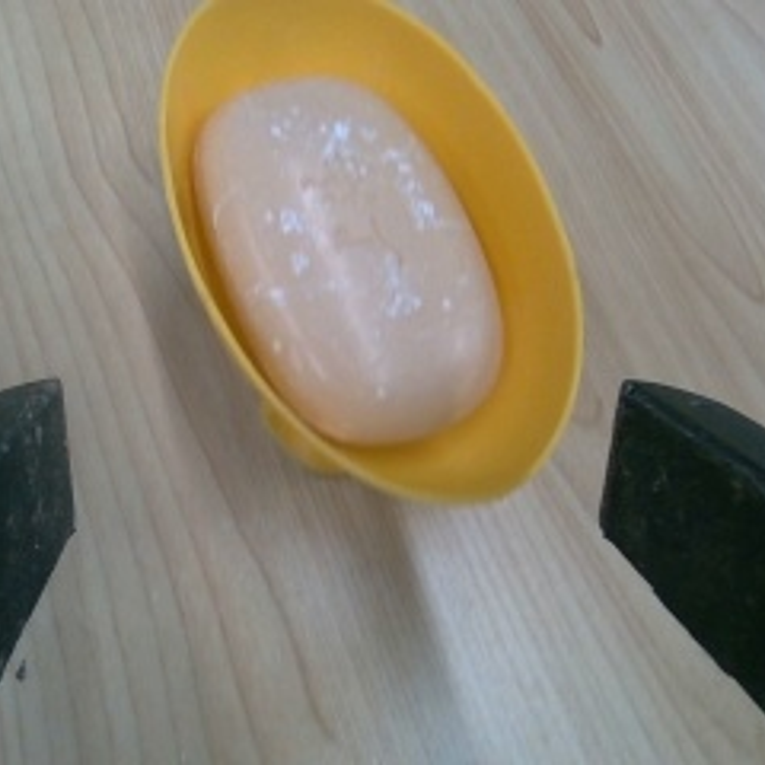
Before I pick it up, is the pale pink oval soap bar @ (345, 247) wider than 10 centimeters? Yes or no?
no
